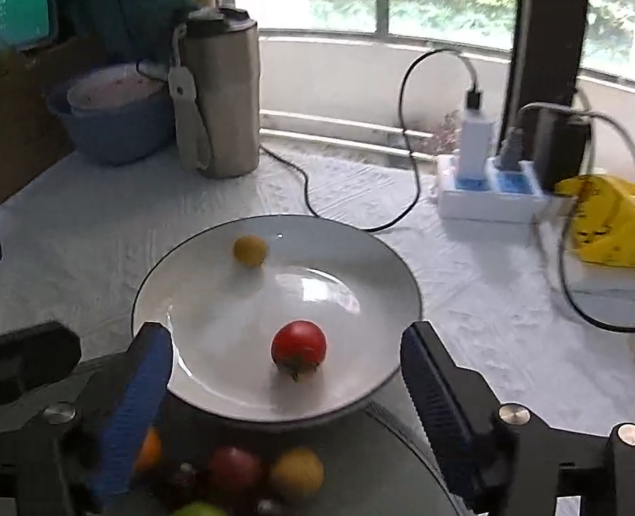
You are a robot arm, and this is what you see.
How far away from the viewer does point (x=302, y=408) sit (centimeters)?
Approximately 22.4 centimeters
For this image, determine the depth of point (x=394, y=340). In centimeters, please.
Approximately 24.7 centimeters
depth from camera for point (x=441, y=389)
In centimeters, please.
Approximately 9.3 centimeters
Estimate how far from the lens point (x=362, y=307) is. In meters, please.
Approximately 0.286 meters
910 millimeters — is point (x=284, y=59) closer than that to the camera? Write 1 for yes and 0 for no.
0
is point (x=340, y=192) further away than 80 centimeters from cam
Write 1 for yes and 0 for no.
0
